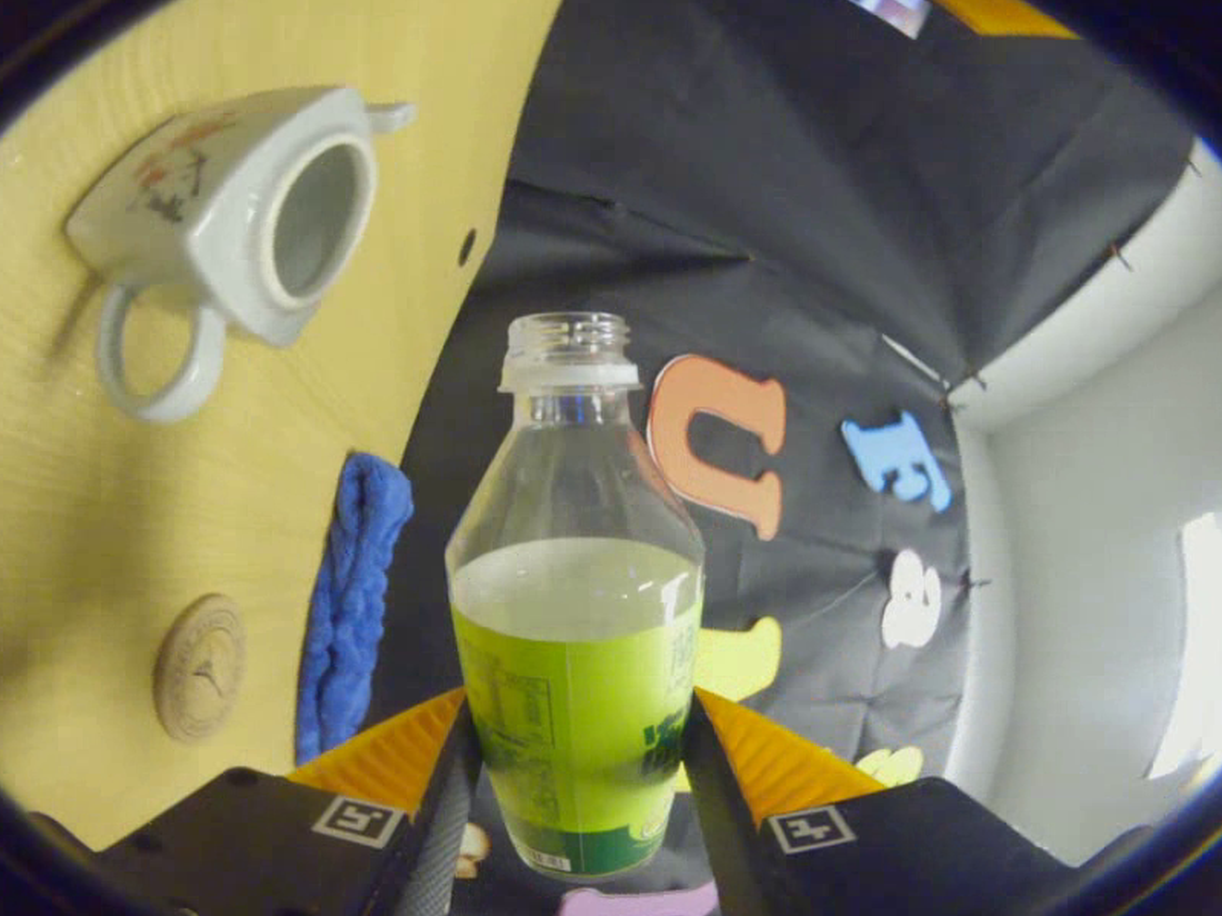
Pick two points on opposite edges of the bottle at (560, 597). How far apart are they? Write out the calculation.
Real span ≈ 5.3 cm
Edge pixels: (453, 610), (700, 581)
Span in the image = √((700 − 453)² + (610 − 581)²) = 249 px
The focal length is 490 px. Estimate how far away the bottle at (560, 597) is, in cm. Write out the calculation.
Depth = focal length × real span ÷ span in the image = 490 × 5.3 ÷ 249 = 10.4 cm
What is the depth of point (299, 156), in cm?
7.3
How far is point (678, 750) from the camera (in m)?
0.110
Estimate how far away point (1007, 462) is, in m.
2.320
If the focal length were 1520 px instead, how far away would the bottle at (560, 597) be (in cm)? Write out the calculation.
Depth = focal length × real span ÷ span in the image = 1520 × 5.3 ÷ 249 = 32.4 cm
